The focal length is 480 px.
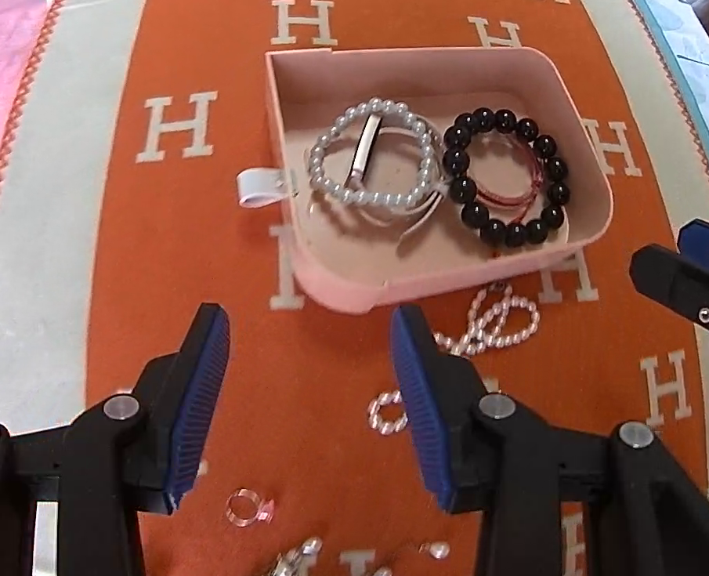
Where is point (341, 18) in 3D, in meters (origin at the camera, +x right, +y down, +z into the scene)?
(-0.007, -0.184, 0.295)

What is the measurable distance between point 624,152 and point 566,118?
0.087m

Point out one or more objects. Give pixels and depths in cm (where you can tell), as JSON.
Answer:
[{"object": "small pearl stud", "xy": [439, 552], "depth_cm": 21.9}, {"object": "black bead bracelet", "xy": [482, 121]}, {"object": "clear pink ring", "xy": [247, 507]}, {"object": "pink tray", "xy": [403, 54], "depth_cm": 23.9}, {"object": "white pearl bracelet", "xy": [325, 172]}, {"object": "orange cloth", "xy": [200, 240], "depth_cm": 24.1}]

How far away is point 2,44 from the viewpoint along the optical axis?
384 mm

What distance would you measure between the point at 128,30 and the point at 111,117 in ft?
0.241

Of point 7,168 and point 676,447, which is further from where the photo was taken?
point 676,447

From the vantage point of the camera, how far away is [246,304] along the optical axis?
237mm

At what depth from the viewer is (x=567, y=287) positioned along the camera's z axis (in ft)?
0.879

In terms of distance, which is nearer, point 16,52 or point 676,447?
point 676,447

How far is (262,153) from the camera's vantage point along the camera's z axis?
0.260m

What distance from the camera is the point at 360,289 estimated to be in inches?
8.00

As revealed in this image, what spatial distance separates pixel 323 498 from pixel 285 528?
0.079 ft

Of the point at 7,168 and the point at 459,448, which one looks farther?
the point at 7,168

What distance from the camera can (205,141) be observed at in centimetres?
25.6

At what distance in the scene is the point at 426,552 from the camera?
0.219 m

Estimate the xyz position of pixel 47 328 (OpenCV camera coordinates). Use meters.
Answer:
(-0.157, 0.029, 0.215)

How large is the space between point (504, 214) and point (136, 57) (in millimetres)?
252

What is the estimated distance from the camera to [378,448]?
0.754ft
